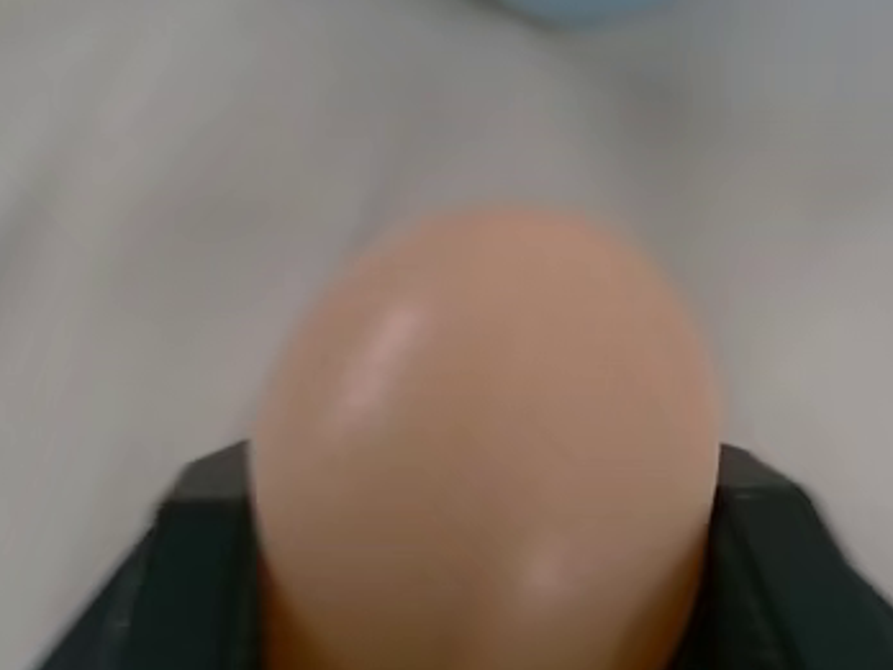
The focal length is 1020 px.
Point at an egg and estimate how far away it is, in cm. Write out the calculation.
Pixel: (488, 496)
Edge pixels: (255, 501), (709, 501)
Span in pixels = 709 - 255 = 454 px
Real span ≈ 3.3 cm
Distance = focal length * real span / span in pixels = 1020 * 3.3 / 454 = 7.4 cm
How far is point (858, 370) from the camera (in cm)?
11.2
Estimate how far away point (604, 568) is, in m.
0.07
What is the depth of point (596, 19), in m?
0.15
